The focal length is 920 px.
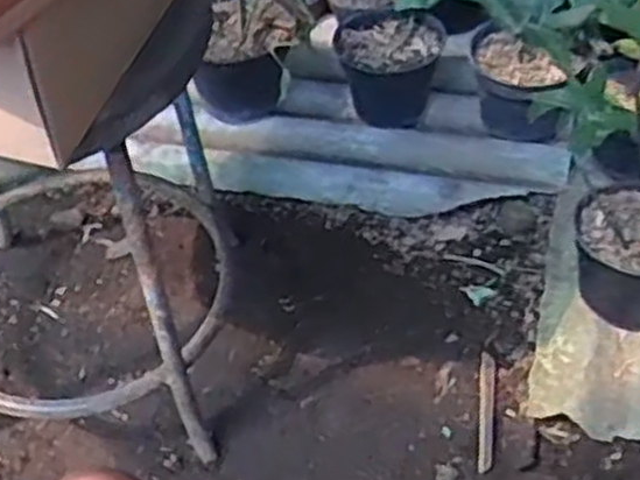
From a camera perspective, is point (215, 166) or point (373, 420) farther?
point (215, 166)

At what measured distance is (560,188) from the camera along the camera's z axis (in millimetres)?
1052

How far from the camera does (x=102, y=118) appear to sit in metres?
0.574

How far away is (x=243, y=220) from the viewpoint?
3.411ft

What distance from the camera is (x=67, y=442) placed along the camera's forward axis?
0.859 m

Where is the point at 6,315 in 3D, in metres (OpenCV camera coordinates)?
(-0.334, 0.081, 0.963)

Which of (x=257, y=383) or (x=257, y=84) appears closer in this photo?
(x=257, y=383)

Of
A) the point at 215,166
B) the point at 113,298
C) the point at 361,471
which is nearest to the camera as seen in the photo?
the point at 361,471

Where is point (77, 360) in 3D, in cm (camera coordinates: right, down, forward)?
(-24.7, 12.3, 92.6)

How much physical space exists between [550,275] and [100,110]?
0.560 m

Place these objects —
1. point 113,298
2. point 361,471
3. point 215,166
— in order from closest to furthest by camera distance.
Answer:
1. point 361,471
2. point 113,298
3. point 215,166

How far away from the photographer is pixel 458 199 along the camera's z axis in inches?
40.78

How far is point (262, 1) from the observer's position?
107.5 centimetres

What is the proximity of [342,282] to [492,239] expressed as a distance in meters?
0.174

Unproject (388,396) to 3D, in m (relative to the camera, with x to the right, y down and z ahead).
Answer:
(0.065, 0.151, 0.902)

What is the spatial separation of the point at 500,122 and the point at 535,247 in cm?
16.7

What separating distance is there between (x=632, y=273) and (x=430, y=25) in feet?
1.283

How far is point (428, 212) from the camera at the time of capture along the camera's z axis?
3.398ft

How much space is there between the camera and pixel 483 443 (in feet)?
2.808

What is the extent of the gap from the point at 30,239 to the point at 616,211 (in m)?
0.621

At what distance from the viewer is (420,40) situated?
3.484 feet

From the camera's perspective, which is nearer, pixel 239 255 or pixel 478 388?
pixel 478 388

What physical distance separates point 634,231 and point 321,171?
351mm
